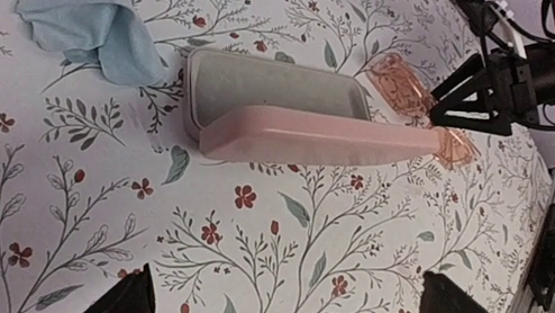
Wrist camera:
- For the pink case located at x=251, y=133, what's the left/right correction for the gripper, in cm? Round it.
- It comes to 2 cm left.
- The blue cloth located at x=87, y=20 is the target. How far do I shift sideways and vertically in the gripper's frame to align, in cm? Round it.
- Go 13 cm left and 4 cm up.
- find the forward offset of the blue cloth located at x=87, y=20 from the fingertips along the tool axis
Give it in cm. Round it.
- 16 cm.
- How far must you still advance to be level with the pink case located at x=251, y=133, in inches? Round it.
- The pink case located at x=251, y=133: 4 in.
